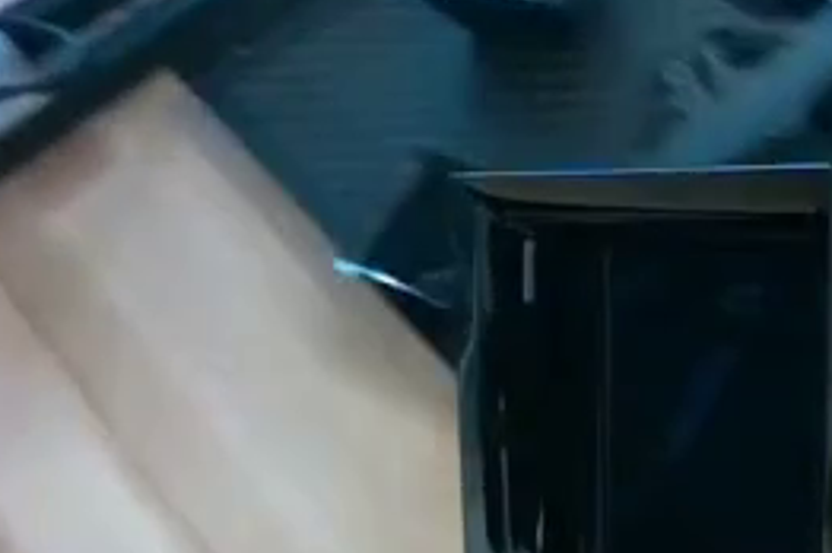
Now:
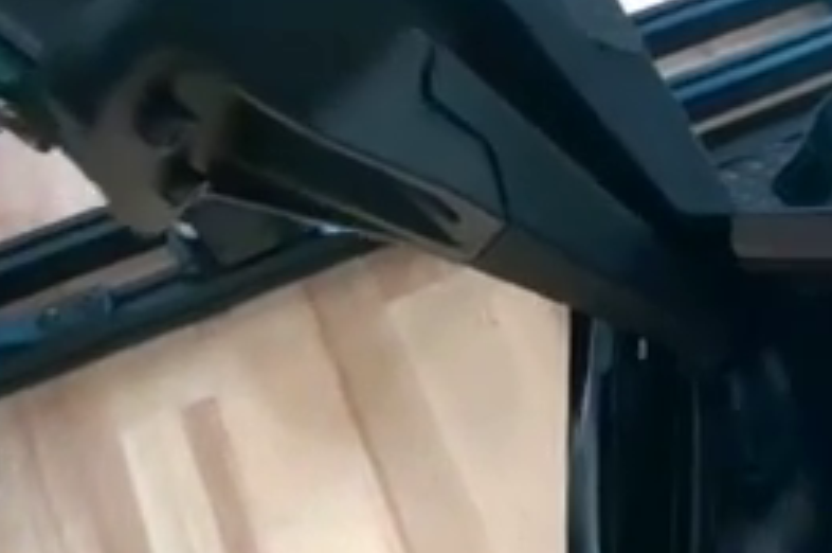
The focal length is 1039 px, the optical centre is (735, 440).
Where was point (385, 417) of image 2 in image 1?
[78, 337]
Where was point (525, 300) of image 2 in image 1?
[193, 176]
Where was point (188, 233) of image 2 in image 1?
out of view
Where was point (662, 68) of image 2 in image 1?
out of view
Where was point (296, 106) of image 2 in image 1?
moved
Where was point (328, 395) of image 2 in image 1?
[8, 323]
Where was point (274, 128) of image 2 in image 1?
moved
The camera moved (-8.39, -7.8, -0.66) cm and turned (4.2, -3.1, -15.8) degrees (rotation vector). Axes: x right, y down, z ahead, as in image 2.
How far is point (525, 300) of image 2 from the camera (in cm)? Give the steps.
In image 1: (193, 176)
Lens distortion: small
Corrected for the turn = (193, 176) rotated by (-4.2, 3.1, 15.8) degrees = (349, 137)
Disparity in x = 349 - 525 = -176 px
Pixels from centre = 349 - 735 = -386 px
Depth = (focal length × move right - pixels from centre × move ahead) / disparity = (1039 × (-8.39) - (-386) × (-0.66)) / (-176) = (-8717.21 - 254.76) / (-176) = -8971.97 / (-176) = 51.0 cm
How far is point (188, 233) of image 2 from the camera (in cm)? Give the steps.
In image 1: out of view, so can't triangulate
Depth by eye ≈ 47.2 cm
